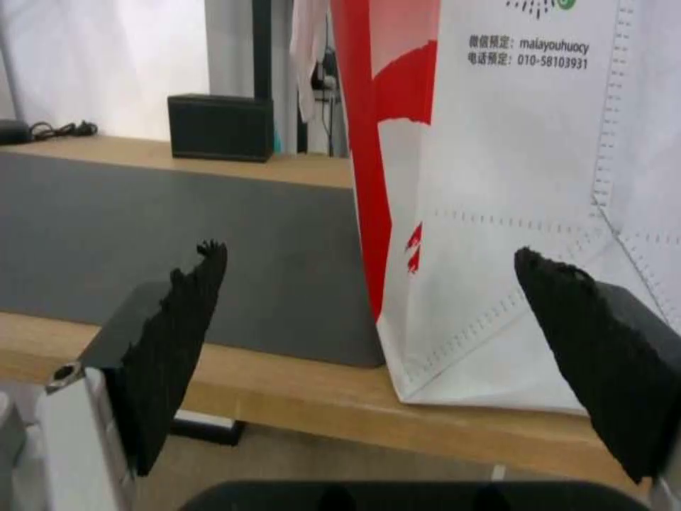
Find the depth of the point at (84, 256).

around 35.3 centimeters

Which of these is closer to the viewer: the point at (27, 94) or the point at (67, 230)?

the point at (67, 230)

How far is the point at (513, 298) from where the picture was taken?

around 19.0 centimeters

How far is it from the point at (67, 230) over to the point at (531, 140)?

around 48.3 centimeters

how far away is the point at (531, 140) from the camera in this shot

around 17.7 centimeters

